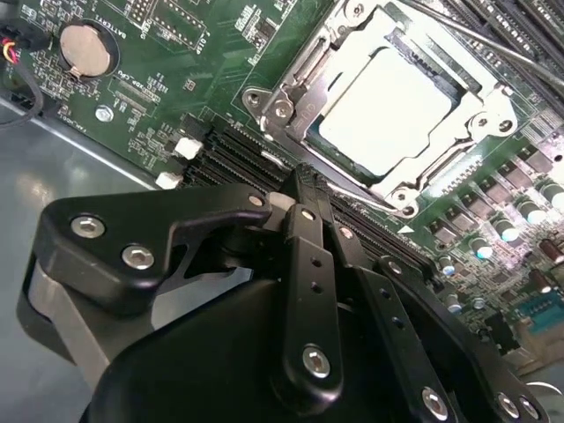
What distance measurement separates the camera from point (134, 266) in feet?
0.221

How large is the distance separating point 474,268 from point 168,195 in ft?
0.578

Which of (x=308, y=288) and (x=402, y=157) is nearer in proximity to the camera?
(x=308, y=288)

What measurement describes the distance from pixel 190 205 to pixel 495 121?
5.15 inches

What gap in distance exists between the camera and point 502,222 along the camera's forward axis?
0.174 m

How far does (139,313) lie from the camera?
0.231ft

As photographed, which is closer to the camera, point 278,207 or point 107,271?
point 107,271

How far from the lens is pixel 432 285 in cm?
18.5

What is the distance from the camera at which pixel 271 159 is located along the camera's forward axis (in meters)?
0.166

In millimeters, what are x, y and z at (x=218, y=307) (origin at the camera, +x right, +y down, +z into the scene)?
(-13, 20, 73)

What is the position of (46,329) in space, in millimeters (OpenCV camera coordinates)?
(-51, 26, 75)

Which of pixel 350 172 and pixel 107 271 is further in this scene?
pixel 350 172

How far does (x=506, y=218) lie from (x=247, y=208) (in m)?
0.142

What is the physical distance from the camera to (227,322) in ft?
0.232

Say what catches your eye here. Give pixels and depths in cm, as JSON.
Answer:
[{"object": "thin locking lever", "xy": [480, 37], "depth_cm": 12.9}, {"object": "cpu cover", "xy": [480, 119], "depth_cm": 14.3}, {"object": "coin battery", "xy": [86, 46], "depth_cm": 13.8}]

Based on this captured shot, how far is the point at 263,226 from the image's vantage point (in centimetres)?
11.1

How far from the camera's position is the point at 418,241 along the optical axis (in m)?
0.188

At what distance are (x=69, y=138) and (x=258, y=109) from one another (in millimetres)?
90
